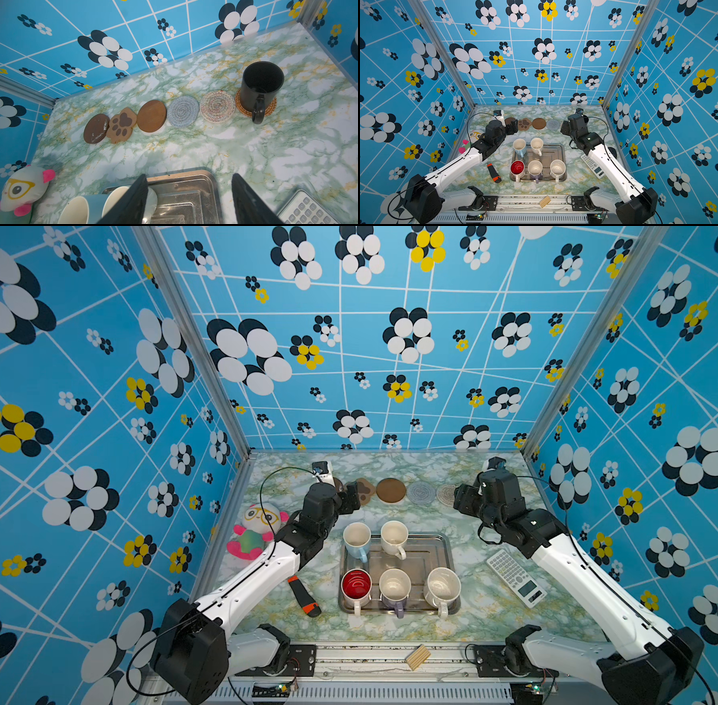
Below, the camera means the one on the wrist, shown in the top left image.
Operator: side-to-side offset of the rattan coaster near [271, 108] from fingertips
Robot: Right: 22.7 cm
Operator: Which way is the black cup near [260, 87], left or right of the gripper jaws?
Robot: Right
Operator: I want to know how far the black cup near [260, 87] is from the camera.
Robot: 34.9 cm
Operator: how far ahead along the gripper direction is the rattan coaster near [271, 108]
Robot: 24.1 cm
